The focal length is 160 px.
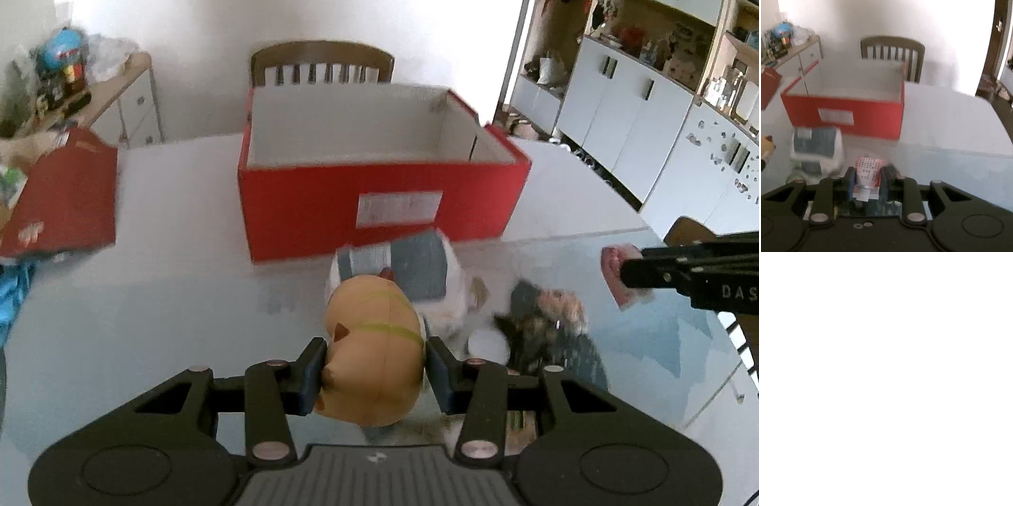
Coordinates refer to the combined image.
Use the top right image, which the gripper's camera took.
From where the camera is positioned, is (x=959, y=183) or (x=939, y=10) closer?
(x=959, y=183)

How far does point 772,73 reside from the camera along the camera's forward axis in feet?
1.775

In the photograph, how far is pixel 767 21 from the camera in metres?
0.797

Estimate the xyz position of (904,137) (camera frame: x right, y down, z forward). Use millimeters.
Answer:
(41, 28, 381)

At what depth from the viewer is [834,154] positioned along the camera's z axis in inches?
11.67

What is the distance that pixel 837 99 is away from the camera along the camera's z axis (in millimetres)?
305

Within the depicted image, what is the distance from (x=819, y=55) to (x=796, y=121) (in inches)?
38.51

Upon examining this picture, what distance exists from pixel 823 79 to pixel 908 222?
21.45 inches

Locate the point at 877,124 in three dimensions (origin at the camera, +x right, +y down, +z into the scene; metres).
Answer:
(-0.020, -0.003, 0.343)

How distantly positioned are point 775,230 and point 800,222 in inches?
0.42

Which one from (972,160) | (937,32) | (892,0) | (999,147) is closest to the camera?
(972,160)

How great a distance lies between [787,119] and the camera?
1.371 ft

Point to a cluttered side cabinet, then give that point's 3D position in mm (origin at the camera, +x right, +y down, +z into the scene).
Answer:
(779,46), at (-749, -592, 890)

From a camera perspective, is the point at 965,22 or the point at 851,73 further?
the point at 965,22

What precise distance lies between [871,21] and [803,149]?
104.8 cm

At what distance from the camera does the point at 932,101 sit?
50.0 cm

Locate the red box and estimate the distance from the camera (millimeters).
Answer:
(845, 112), 327 millimeters

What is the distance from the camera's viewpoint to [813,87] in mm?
466

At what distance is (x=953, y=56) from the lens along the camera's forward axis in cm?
108.1
